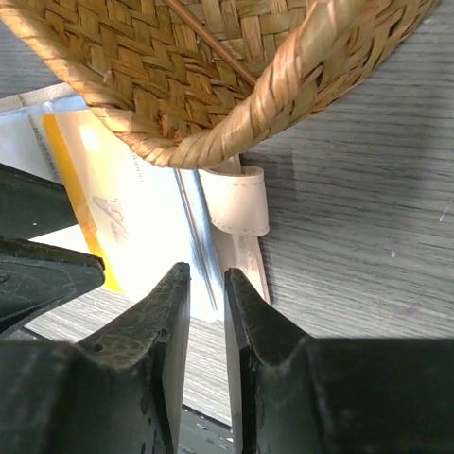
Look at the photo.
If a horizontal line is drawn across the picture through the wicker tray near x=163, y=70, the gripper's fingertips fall below it.
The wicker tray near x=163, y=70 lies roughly 7.3 cm from the fingertips.
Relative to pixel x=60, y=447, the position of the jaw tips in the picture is higher.
